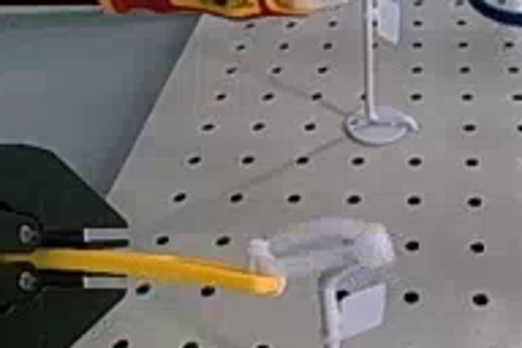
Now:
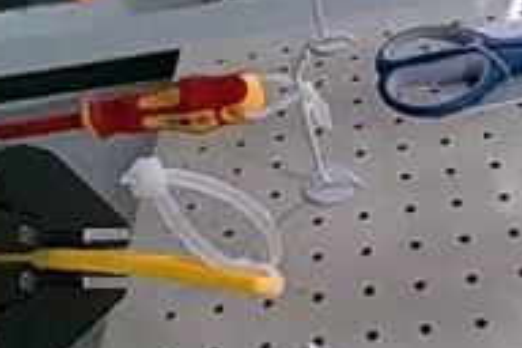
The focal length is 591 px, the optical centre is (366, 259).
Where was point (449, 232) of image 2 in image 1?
[518, 193]
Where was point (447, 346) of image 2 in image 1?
[506, 323]
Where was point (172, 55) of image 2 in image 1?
out of view
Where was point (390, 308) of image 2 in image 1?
[437, 269]
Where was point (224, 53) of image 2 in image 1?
out of view
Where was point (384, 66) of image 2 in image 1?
out of view
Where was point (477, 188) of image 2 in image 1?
out of view
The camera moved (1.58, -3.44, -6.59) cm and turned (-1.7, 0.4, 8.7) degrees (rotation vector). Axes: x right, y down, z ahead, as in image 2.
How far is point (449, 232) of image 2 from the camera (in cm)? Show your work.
Match in image 1: (518, 193)
Lens distortion: small
With the camera's turn undone = (518, 193) rotated by (1.7, -0.4, -8.7) degrees = (501, 153)
Shift in y = 153 − 232 = -79 px
Pixels from centre = 153 − 259 = -106 px
Depth = (focal length × move down − pixels from centre × move ahead) / shift = (591 × (-3.44) − (-106) × (-6.59)) / (-79) = (-2033.04 − 698.54) / (-79) = -2731.58 / (-79) = 34.6 cm
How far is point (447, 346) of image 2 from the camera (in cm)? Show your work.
Match in image 1: (506, 323)
Lens distortion: small
With the camera's turn undone = (506, 323) rotated by (1.7, -0.4, -8.7) degrees = (508, 284)
Shift in y = 284 − 346 = -62 px
Pixels from centre = 284 − 259 = 25 px
Depth = (focal length × move down − pixels from centre × move ahead) / shift = (591 × (-3.44) − 25 × (-6.59)) / (-62) = (-2033.04 − (-164.75)) / (-62) = -1868.29 / (-62) = 30.1 cm
